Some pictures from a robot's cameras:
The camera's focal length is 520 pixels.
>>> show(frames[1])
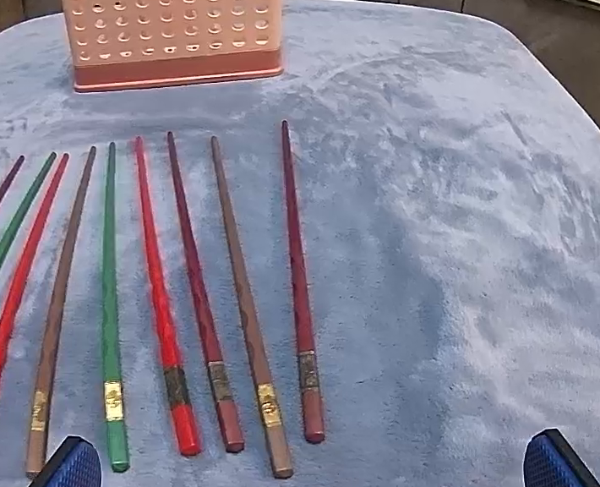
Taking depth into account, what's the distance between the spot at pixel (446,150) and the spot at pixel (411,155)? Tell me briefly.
Estimated: 0.029m.
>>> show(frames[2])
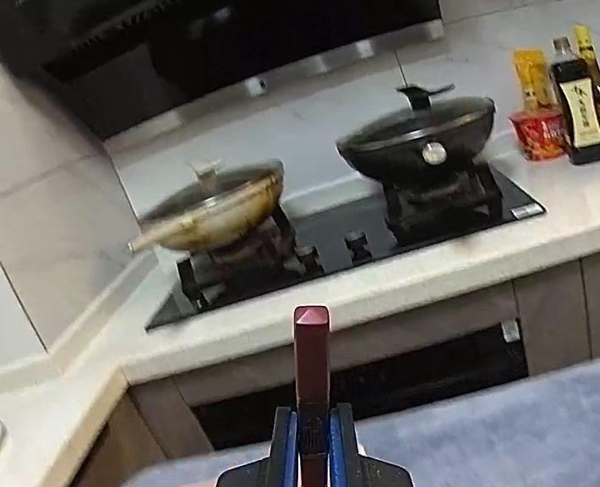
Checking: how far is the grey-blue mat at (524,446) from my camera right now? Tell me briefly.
Its depth is about 0.455m.
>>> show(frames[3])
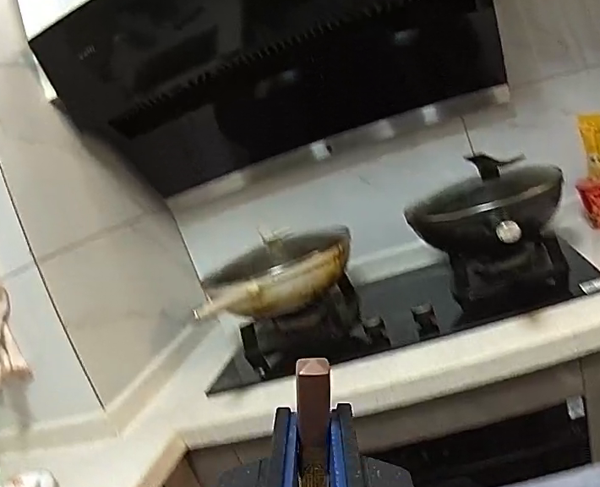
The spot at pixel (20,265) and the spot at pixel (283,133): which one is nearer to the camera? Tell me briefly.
The spot at pixel (20,265).
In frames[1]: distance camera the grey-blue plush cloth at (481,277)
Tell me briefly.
That's 0.260m.
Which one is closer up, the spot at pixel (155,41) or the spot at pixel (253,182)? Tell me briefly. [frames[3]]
The spot at pixel (155,41) sits closer.
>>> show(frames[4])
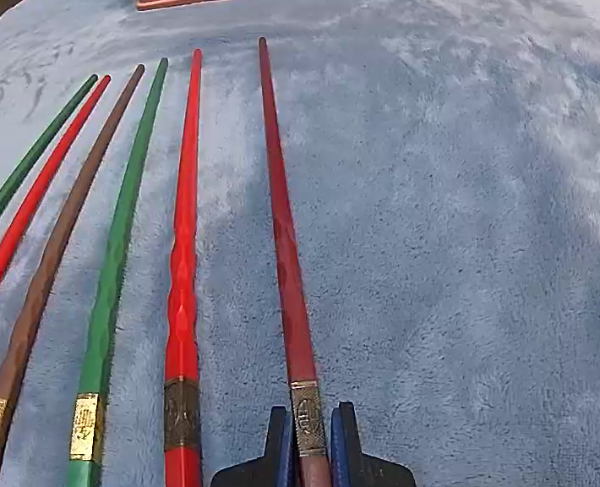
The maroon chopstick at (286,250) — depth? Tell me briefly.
Depth: 0.163m.
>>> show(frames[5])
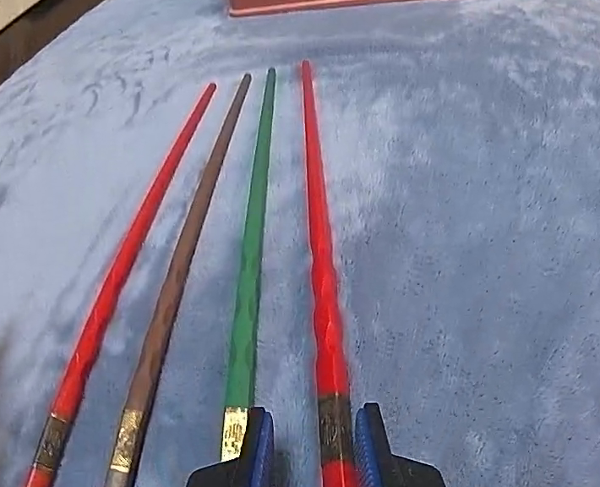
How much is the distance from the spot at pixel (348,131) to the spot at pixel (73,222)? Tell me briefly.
Approximately 0.132m.
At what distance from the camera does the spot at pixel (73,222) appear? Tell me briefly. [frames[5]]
I'd say 0.229m.
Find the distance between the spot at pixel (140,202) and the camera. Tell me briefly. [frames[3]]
It's roughly 1.269m from the lens.
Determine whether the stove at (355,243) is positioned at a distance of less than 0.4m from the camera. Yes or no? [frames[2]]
no
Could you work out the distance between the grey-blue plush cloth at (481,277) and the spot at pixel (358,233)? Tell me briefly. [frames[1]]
Approximately 0.070m.
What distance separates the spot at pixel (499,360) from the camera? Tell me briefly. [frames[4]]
0.127m from the camera.
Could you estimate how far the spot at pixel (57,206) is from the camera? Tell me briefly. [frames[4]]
Maybe 0.202m.
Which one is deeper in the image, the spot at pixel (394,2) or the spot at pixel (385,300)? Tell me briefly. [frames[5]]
The spot at pixel (394,2).
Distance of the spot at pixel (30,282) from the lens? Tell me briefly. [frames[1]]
0.254m, roughly.
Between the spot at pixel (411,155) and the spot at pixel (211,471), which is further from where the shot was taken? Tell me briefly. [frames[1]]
That's the spot at pixel (411,155).
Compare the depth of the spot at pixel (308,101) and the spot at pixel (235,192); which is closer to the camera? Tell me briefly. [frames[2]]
Looks like the spot at pixel (235,192).
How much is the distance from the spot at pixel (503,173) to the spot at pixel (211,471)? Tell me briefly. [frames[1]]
Roughly 0.267m.
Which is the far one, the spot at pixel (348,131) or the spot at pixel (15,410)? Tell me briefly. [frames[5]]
The spot at pixel (348,131) is further.
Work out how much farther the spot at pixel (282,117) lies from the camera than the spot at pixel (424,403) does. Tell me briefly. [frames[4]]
Around 0.093m deeper.
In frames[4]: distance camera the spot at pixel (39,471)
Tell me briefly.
0.123m.
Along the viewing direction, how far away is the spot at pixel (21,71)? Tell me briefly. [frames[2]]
About 0.983m from the camera.
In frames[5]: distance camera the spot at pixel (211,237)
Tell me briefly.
I'd say 0.198m.
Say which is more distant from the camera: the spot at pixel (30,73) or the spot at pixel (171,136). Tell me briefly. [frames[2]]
The farther one is the spot at pixel (171,136).
